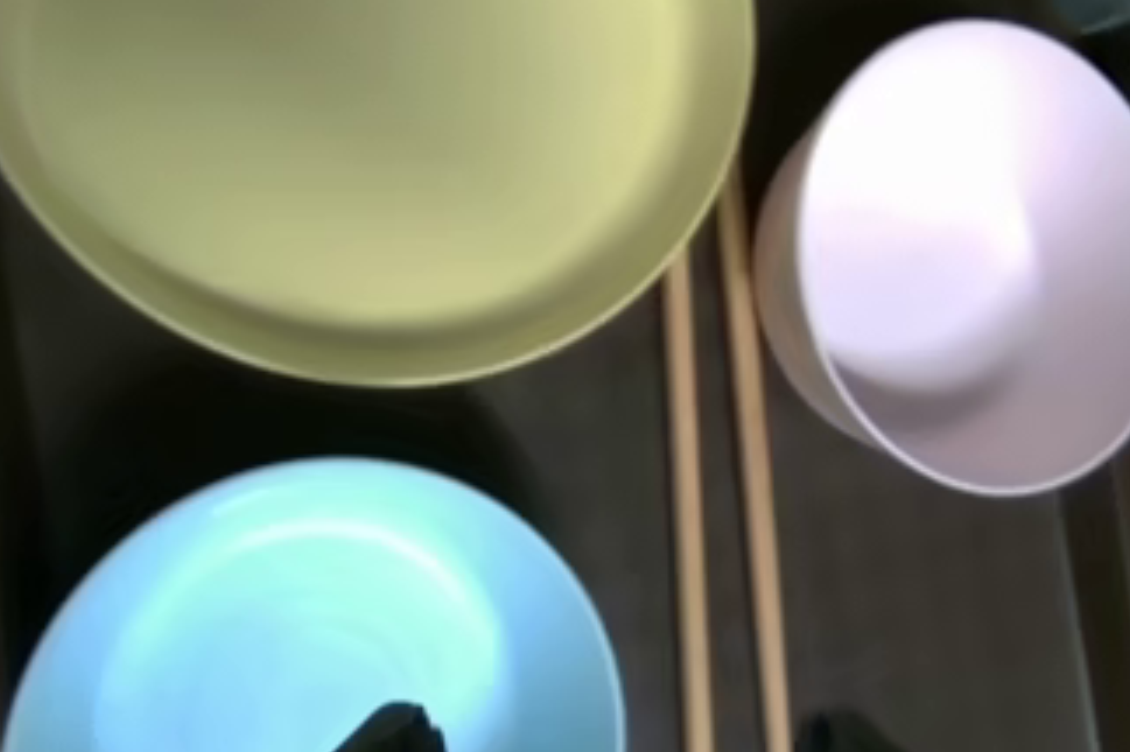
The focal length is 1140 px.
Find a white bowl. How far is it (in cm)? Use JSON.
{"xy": [967, 246], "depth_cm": 33.3}
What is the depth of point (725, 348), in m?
0.31
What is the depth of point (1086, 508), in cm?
34.4
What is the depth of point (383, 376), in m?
0.26
